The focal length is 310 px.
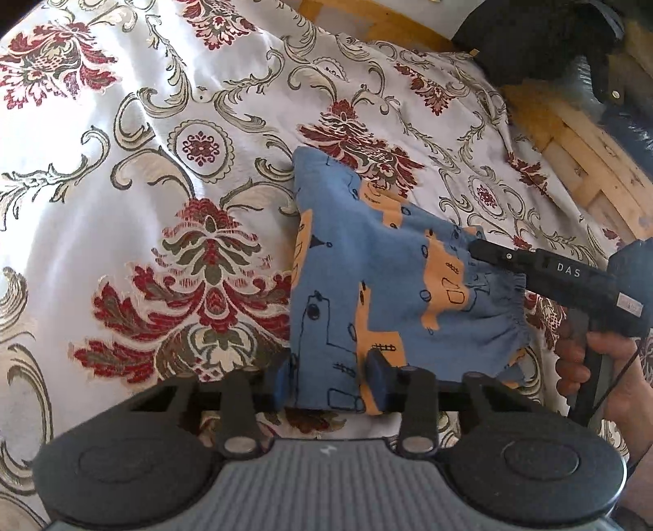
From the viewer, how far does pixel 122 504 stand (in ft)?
0.113

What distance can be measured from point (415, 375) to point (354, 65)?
0.489 metres

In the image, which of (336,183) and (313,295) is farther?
(336,183)

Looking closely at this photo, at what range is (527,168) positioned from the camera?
17.12 inches

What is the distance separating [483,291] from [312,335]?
0.507ft

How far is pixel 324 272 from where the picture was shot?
0.169 metres

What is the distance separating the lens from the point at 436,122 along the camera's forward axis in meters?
0.461

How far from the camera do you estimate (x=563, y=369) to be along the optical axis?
0.215 m

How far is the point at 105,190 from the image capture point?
6.47 inches

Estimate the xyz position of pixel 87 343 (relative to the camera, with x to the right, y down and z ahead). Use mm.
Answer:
(-127, 31, 119)

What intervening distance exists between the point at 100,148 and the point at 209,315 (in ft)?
0.548

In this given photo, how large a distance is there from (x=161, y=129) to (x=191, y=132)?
31 mm

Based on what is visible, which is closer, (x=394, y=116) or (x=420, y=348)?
(x=420, y=348)

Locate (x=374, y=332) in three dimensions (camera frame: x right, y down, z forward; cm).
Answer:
(2.6, 2.7, 17.2)

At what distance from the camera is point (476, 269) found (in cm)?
23.7

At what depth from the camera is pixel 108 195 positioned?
16.4 cm

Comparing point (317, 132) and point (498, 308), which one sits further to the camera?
point (317, 132)

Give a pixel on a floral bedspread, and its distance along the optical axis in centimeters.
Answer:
(121, 204), 16.8 centimeters
